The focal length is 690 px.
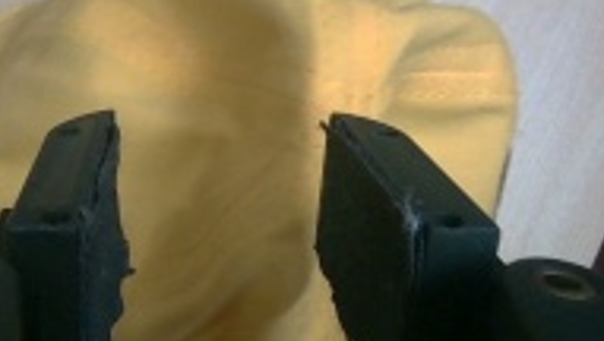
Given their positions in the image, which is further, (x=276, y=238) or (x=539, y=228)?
(x=539, y=228)

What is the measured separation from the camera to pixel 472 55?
0.15 metres

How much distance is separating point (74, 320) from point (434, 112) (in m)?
0.09

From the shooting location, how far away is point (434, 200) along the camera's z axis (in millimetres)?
84

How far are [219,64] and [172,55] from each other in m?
0.01

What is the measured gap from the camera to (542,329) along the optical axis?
6.9cm

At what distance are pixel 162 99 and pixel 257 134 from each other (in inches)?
1.09

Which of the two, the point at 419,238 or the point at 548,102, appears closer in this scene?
the point at 419,238

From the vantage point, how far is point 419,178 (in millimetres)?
89

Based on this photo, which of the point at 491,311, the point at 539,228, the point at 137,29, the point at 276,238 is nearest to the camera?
the point at 491,311

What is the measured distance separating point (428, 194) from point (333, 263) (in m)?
0.02

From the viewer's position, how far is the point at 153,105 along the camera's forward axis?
5.86 inches

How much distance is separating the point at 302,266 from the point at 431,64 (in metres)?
0.06

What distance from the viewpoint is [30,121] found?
152mm

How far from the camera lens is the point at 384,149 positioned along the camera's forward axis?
9.6 cm

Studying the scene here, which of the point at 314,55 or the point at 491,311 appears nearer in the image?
the point at 491,311

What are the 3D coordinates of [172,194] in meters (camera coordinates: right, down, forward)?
(-0.026, 0.005, 0.136)

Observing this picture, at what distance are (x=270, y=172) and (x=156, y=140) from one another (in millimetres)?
31

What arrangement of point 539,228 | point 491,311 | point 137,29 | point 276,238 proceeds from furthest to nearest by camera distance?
point 539,228
point 137,29
point 276,238
point 491,311

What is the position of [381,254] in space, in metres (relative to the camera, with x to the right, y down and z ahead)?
(0.009, 0.010, 0.087)

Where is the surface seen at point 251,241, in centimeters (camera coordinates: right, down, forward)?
(-1.0, 1.3, 12.5)

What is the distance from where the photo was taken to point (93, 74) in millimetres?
151

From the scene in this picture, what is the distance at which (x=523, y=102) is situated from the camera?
0.29 metres
